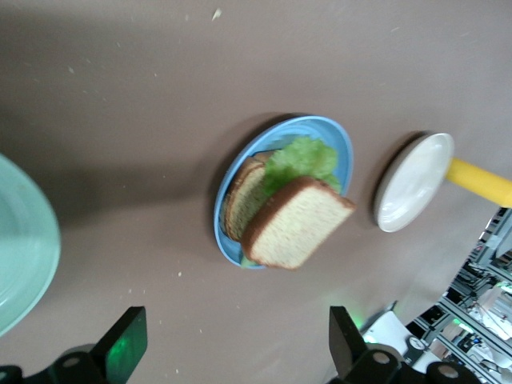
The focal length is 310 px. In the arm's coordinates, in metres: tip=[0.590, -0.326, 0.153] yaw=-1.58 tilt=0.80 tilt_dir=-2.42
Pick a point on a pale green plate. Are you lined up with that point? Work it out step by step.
Pale green plate: pixel (29, 227)
Where the gripper would land if it went straight down: (141, 176)
Offset right in the image: about -0.088 m
Offset up in the image: about -0.002 m
Image right, in the arm's axes = (cos(yaw), sin(yaw)) = (cos(-1.58), sin(-1.58)) = (-0.009, -1.000)
Image up, in the arm's axes = (-sin(yaw), cos(yaw)) = (1.000, -0.009)
Move = offset right * image right + offset up * image up = -0.088 * (-0.009, -1.000) + (-0.002) * (1.000, -0.009) = (-0.001, 0.088) m
Target = tip + move = (0.590, -0.326) + (-0.001, 0.088) = (0.589, -0.238) m
Length of the move = sqrt((-0.001)^2 + 0.088^2) = 0.088 m
Lined up (within 0.02 m)? 0.088 >= 0.02, so no
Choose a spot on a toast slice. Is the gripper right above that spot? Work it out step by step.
Toast slice: pixel (305, 211)
Where the gripper would land if it went straight down: (141, 176)
Offset right in the image: about 0.129 m
Offset up in the image: about -0.055 m
Image right, in the arm's axes = (cos(yaw), sin(yaw)) = (cos(-1.58), sin(-1.58)) = (-0.009, -1.000)
Image up, in the arm's axes = (-sin(yaw), cos(yaw)) = (1.000, -0.009)
Move = offset right * image right + offset up * image up = 0.129 * (-0.009, -1.000) + (-0.055) * (1.000, -0.009) = (-0.056, -0.129) m
Target = tip + move = (0.590, -0.326) + (-0.056, -0.129) = (0.534, -0.455) m
Length of the move = sqrt((-0.056)^2 + (-0.129)^2) = 0.141 m
Lined up (within 0.02 m)? 0.141 >= 0.02, so no
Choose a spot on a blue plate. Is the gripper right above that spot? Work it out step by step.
Blue plate: pixel (317, 127)
Where the gripper would land if it went straight down: (141, 176)
Offset right in the image: about 0.196 m
Offset up in the image: about -0.005 m, after correcting for the viewing angle (in raw pixels, the point is above the landing spot)
Image right, in the arm's axes = (cos(yaw), sin(yaw)) = (cos(-1.58), sin(-1.58)) = (-0.009, -1.000)
Image up, in the arm's axes = (-sin(yaw), cos(yaw)) = (1.000, -0.009)
Move = offset right * image right + offset up * image up = 0.196 * (-0.009, -1.000) + (-0.005) * (1.000, -0.009) = (-0.007, -0.196) m
Target = tip + move = (0.590, -0.326) + (-0.007, -0.196) = (0.583, -0.522) m
Length of the move = sqrt((-0.007)^2 + (-0.196)^2) = 0.196 m
Lined up (within 0.02 m)? 0.196 >= 0.02, so no
